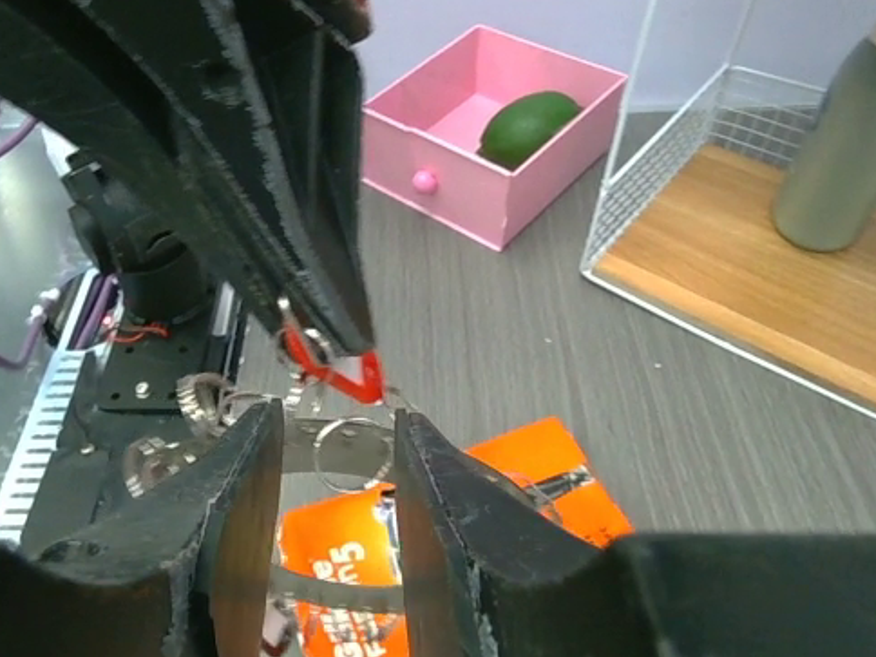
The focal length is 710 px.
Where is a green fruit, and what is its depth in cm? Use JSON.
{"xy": [523, 125], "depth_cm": 54.8}
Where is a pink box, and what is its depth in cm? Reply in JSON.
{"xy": [424, 158], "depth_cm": 54.0}
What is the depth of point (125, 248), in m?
0.438
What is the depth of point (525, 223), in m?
0.555
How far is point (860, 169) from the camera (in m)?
0.447
